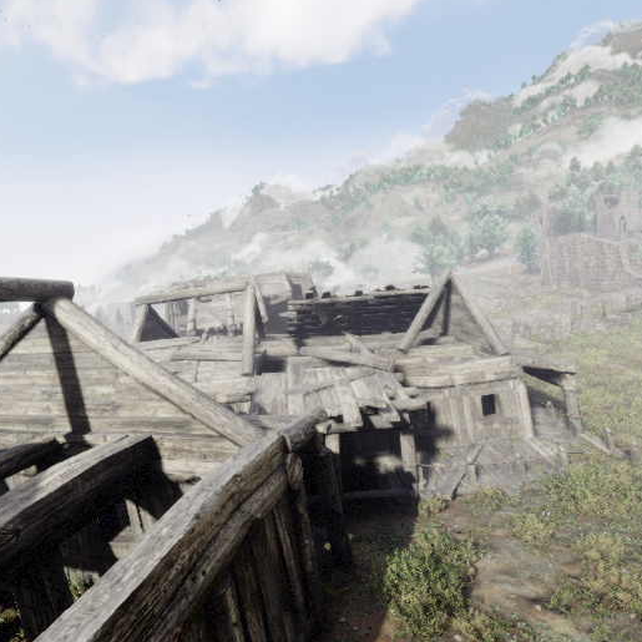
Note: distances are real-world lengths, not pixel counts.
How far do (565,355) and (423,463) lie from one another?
50.9 ft

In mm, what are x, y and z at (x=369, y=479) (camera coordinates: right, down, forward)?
(1669, 5488, 14369)

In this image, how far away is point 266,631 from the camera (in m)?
5.46

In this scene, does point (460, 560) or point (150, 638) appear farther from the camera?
point (460, 560)

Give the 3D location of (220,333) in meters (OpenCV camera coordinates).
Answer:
(-6.78, 0.80, 26.57)

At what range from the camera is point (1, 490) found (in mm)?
8259

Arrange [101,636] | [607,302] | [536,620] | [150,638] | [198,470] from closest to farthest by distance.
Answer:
1. [101,636]
2. [150,638]
3. [198,470]
4. [536,620]
5. [607,302]

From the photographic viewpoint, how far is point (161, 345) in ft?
49.8

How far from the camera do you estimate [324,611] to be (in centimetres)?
728

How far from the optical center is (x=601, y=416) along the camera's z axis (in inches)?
657

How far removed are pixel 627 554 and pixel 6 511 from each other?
418 inches

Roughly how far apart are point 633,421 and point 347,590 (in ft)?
44.2

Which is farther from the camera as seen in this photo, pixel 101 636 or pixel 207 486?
pixel 207 486

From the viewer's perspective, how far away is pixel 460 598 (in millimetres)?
7264

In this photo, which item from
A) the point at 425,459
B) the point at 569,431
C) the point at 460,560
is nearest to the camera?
the point at 460,560

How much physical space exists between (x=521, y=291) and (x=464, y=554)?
44585mm

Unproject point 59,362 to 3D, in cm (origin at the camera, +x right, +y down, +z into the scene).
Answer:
(-497, 77, 750)

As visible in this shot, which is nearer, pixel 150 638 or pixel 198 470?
pixel 150 638

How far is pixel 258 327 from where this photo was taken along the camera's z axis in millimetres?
20822

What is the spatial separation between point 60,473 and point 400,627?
5.95 meters

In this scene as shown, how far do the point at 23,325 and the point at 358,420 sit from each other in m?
8.01

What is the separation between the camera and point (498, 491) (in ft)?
39.1

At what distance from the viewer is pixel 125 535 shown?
782 centimetres
